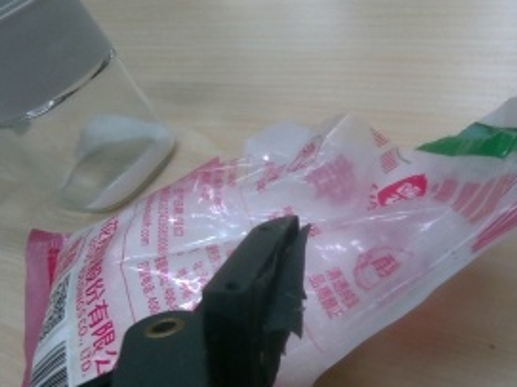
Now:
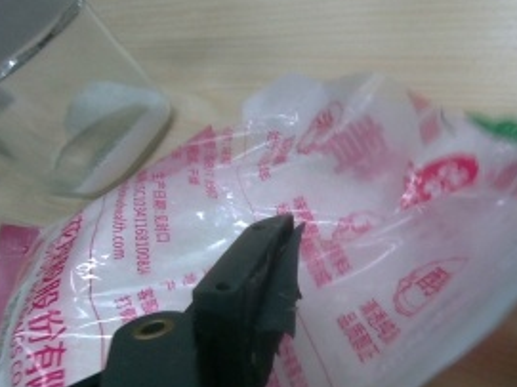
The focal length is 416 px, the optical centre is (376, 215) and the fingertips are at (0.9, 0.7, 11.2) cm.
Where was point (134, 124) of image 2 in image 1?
[142, 153]
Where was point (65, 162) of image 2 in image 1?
[76, 181]
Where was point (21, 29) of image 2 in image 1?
[65, 76]
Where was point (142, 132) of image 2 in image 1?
[148, 160]
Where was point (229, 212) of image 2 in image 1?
[232, 217]
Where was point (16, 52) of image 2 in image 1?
[58, 94]
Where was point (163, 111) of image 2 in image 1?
[167, 143]
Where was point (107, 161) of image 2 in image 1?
[117, 182]
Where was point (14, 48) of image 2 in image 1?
[57, 91]
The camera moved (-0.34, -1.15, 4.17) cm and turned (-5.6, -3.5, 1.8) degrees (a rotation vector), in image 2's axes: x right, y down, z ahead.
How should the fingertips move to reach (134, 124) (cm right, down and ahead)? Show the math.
Match in image 1: (142, 153)
Lens distortion: small
Corrected for the turn = (142, 153) rotated by (5.6, 3.5, -1.8) degrees = (168, 120)
Disparity in x = 168 - 134 = 34 px
Pixels from centre = 168 - 376 = -208 px
Depth = (focal length · move right - pixels from centre · move ahead) / disparity = (416 · (-0.34) - (-208) · 4.17) / 34 = (-141.44 - (-867.36)) / 34 = 725.92 / 34 = 21.4 cm
Right of the camera ≈ -12.6 cm
Down from the camera ≈ -4.7 cm
Offset = (right, down, depth) - fingertips = (-12.6, -4.7, 21.4) - (0.9, 0.7, 11.2) = (-13.5, -5.4, 10.2) cm
Would the fingertips close on that exact spot? no
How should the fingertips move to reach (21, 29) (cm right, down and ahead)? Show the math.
Match in image 1: (65, 76)
Lens distortion: small
Corrected for the turn = (65, 76) rotated by (5.6, 3.5, -1.8) degrees = (88, 46)
Disparity in x = 88 - 21 = 67 px
Pixels from centre = 88 - 376 = -288 px
Depth = (focal length · move right - pixels from centre · move ahead) / disparity = (416 · (-0.34) - (-288) · 4.17) / 67 = (-141.44 - (-1200.96)) / 67 = 1059.52 / 67 = 15.8 cm
Right of the camera = (x - centre x) · depth / focal length = (21 - 376) · 15.8 / 416 = -13.5 cm
Down from the camera = (y - centre y) · depth / focal length = (29 - 215) · 15.8 / 416 = -7.1 cm
Offset = (right, down, depth) - fingertips = (-13.5, -7.1, 15.8) - (0.9, 0.7, 11.2) = (-14.4, -7.8, 4.6) cm
Would the fingertips close on that exact spot? no
